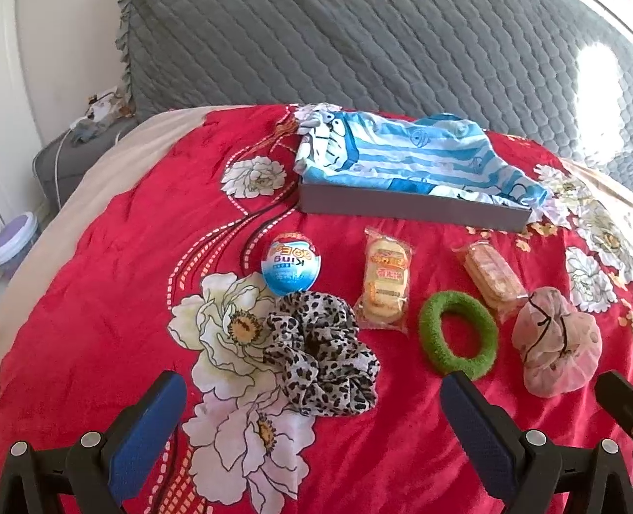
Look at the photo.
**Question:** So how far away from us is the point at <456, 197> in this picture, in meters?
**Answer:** about 0.32m

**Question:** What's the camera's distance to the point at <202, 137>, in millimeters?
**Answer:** about 473mm

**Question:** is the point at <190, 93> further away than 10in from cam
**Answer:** yes

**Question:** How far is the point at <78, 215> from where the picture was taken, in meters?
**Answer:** about 0.32m

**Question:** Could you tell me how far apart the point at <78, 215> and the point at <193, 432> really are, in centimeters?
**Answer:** about 33cm

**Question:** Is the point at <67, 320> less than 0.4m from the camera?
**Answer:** yes

